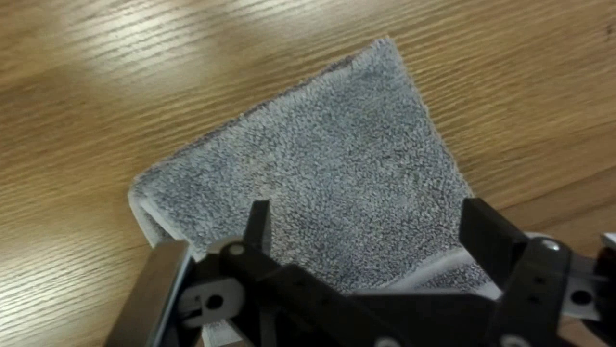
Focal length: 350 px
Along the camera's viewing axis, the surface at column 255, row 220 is 13.5 cm out.
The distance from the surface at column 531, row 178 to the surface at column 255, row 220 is 20.0 cm.
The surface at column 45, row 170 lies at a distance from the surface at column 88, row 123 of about 4.4 cm.
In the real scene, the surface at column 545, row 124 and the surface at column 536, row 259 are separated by 16.3 cm, point to point.
